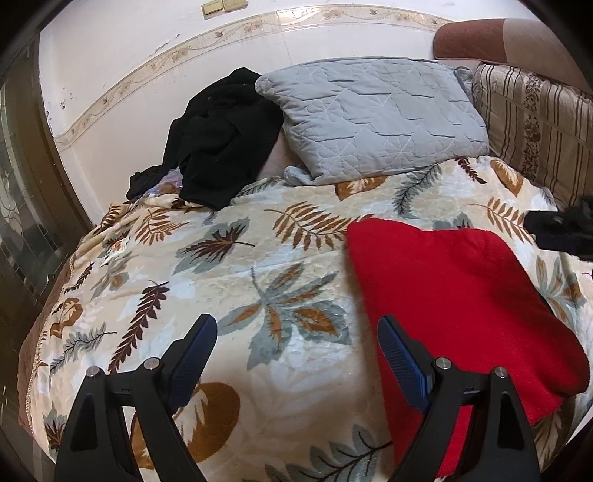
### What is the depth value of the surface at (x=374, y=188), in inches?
16.9 in

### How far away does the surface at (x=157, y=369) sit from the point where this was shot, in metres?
0.065 m

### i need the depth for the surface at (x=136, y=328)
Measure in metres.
0.263 m

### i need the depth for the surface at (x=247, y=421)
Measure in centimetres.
16.0 cm

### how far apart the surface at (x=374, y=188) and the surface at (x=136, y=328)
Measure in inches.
19.4 in

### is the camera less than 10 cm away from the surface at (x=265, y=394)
No

